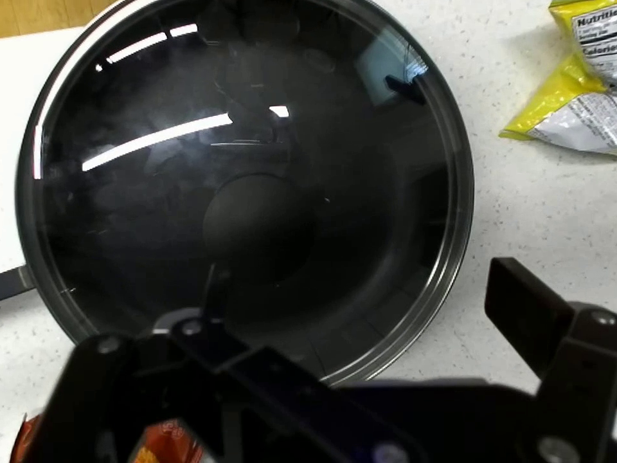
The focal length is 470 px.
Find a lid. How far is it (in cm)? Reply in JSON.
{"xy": [324, 181], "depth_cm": 33.8}
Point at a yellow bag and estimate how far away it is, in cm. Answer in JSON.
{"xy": [601, 108], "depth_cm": 31.4}
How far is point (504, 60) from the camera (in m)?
0.35
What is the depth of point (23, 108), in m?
0.32
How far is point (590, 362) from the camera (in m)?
0.09
